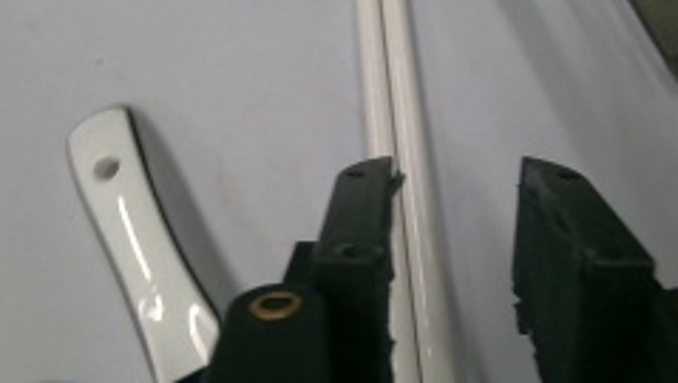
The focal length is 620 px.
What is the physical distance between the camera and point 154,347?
0.139m

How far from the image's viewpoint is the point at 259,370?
0.200ft

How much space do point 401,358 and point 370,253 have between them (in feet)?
0.229

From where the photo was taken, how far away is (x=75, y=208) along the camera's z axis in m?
0.154

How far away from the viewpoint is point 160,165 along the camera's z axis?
0.155 m

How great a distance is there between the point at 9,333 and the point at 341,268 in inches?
4.27

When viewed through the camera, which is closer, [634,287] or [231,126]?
[634,287]

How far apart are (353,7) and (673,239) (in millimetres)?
97

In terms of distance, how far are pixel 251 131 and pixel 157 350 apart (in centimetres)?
5.4

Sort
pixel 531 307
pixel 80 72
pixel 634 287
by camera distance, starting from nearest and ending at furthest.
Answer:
pixel 634 287
pixel 531 307
pixel 80 72

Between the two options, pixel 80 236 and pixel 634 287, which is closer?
pixel 634 287

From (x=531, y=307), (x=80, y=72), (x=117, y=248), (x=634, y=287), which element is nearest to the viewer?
(x=634, y=287)

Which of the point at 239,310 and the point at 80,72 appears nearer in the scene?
the point at 239,310

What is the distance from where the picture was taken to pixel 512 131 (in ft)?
0.480

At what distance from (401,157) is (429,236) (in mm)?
20

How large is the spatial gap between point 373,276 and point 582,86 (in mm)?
100

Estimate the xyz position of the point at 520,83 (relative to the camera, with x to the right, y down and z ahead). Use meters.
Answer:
(0.045, -0.027, 0.149)

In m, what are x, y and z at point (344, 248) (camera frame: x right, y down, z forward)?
(0.001, 0.007, 0.077)

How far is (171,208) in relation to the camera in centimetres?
15.1

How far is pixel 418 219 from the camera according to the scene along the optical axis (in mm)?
144

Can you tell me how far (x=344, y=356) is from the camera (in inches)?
2.98

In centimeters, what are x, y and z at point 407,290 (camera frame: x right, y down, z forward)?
(1.6, 2.2, 14.1)

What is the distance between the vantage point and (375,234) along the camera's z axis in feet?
0.258
